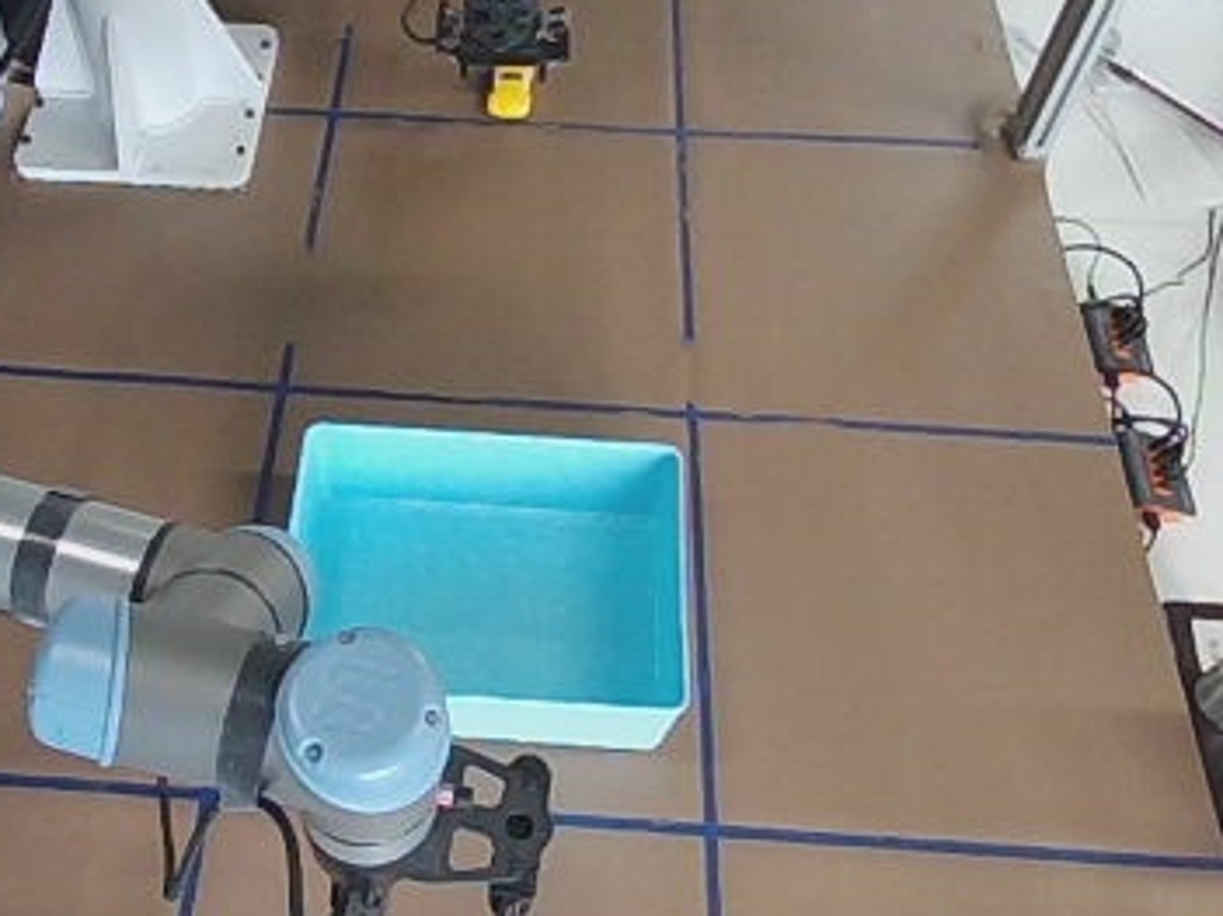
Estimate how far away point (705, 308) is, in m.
1.31
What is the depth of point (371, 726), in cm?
55.2
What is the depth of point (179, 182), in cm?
140.8
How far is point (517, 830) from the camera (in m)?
0.69
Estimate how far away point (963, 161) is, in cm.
144.3
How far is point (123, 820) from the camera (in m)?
1.01
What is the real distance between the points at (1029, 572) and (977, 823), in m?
0.25
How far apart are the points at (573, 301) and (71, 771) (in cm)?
65.7
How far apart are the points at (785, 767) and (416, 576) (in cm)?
34.5
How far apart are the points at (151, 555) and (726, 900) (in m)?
0.54
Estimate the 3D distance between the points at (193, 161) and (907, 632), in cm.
87.7
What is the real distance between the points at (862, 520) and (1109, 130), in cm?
79.0
